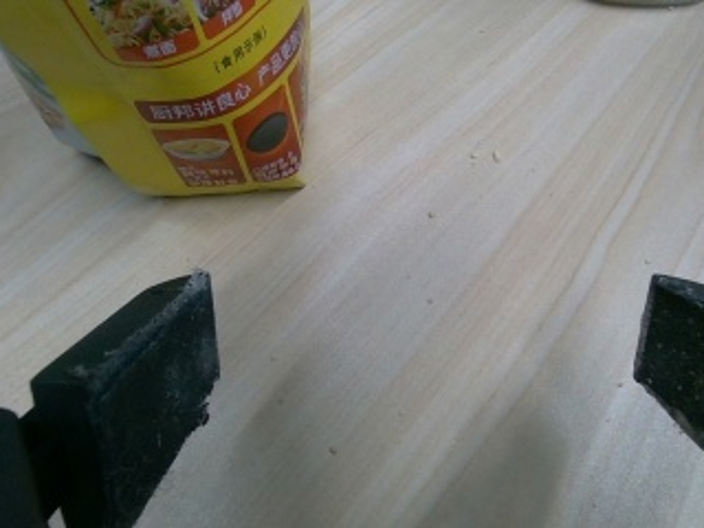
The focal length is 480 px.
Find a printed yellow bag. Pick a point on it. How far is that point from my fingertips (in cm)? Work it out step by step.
Where the fingertips would meet: pixel (425, 296), depth ~ 11.4 cm
Printed yellow bag: pixel (163, 82), depth ~ 9.6 cm
Forward = object depth - fingertip depth = 9.6 - 11.4 = -1.8 cm
Right of the fingertips ~ -5.4 cm
Down from the fingertips ~ -4.4 cm
Total distance = sqrt(forward**2 + right**2 + down**2) = sqrt((-1.8)**2 + (-5.4)**2 + (-4.4)**2) = 7.2 cm
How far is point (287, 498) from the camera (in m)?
0.107
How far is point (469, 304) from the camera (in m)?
0.134
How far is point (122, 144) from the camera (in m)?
0.114
